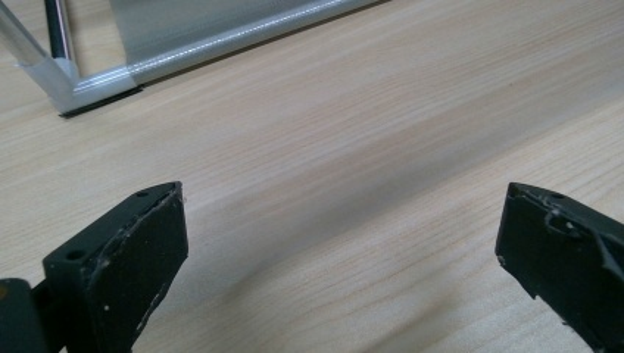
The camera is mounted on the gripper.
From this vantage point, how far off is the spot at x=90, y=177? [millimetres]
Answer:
approximately 135 mm
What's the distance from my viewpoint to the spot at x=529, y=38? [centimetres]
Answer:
approximately 16.9 cm
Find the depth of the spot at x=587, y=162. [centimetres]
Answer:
approximately 13.2 cm
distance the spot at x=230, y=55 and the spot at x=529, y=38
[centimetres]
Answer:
approximately 15.9 cm
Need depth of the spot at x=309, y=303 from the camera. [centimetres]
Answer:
approximately 10.9 cm
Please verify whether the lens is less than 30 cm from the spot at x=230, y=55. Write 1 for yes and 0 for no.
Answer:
1
